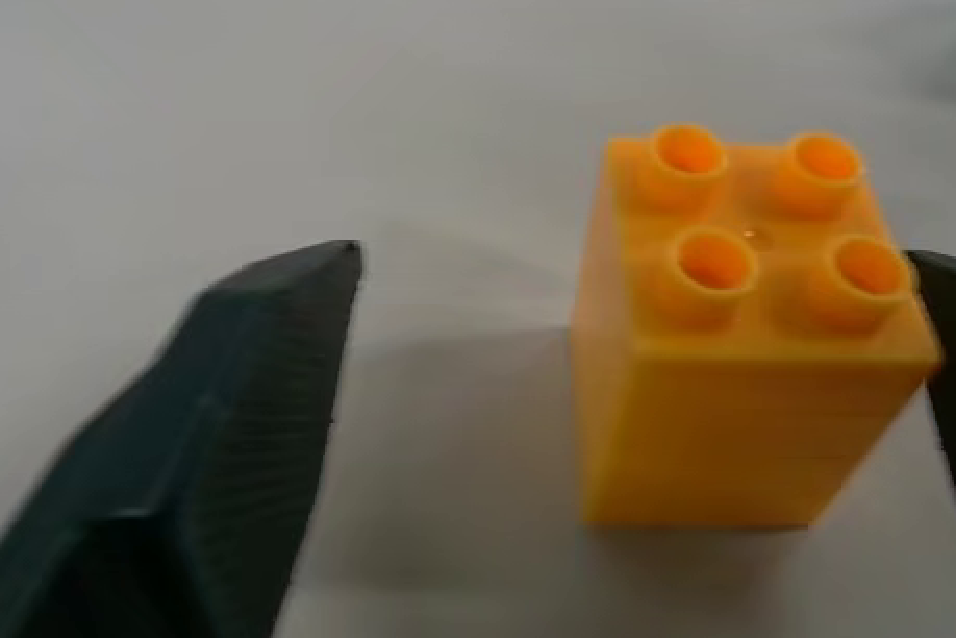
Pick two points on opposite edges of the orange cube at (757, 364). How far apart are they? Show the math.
Physical span: about 4.5 cm
Opposite edges: (757, 146), (757, 528)
Span in the image = 528 - 146 = 382 px
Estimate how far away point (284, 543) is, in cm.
7.2
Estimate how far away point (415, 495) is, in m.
0.095
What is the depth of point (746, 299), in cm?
8.0
